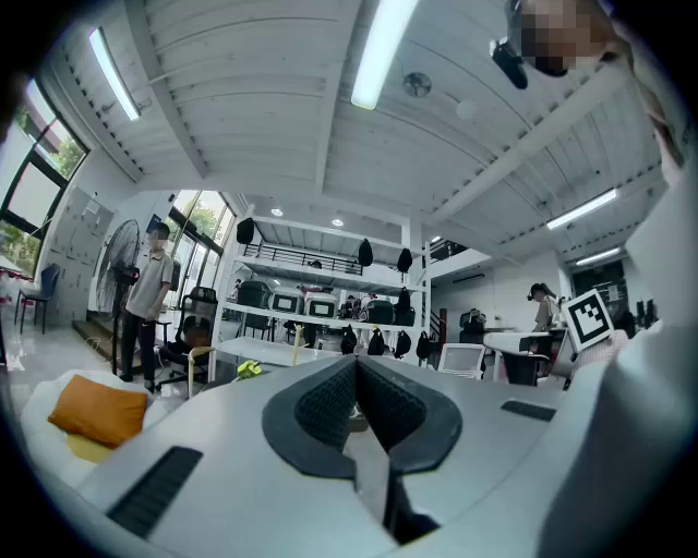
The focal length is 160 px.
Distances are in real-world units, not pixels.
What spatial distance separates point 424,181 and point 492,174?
0.870 metres

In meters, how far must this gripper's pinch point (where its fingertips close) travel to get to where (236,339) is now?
1.856

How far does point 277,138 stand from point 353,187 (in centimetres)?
121.2

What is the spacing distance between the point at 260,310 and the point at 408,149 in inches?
87.94

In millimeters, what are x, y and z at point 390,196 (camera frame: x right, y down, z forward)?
(584, -1223, 2337)

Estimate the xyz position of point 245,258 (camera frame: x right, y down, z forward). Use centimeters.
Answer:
(-94.0, -15.6, 129.7)

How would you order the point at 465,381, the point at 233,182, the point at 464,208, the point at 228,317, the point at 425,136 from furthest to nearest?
the point at 228,317 → the point at 464,208 → the point at 233,182 → the point at 425,136 → the point at 465,381

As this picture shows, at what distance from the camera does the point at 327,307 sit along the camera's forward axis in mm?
1527

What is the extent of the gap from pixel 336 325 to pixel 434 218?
235.1 centimetres

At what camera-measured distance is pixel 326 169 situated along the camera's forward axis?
1.946m

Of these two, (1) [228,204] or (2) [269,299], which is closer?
(2) [269,299]

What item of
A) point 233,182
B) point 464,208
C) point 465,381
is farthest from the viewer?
point 464,208

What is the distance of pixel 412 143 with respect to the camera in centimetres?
145.0

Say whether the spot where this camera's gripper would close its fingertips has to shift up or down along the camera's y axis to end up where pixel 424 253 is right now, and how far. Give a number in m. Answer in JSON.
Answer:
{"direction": "up", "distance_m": 0.313}

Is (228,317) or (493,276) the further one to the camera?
(228,317)

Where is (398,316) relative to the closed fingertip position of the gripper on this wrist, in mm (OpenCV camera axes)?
(483, 377, 1588)

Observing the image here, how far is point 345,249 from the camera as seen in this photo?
1941mm

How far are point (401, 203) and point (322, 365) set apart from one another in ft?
9.077

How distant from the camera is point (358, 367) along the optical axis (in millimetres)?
100

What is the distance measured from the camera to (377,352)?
1308mm

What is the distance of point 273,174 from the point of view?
2.038 meters

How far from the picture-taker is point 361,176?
6.613 feet

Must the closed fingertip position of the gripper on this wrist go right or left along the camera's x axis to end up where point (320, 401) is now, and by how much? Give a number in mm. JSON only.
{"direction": "left", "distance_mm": 24}

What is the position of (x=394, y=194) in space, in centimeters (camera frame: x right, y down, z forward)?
(62.0, -122.8, 227.1)

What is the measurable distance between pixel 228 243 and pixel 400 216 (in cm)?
645.4

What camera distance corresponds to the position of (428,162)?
1652mm

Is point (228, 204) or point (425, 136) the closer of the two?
point (425, 136)
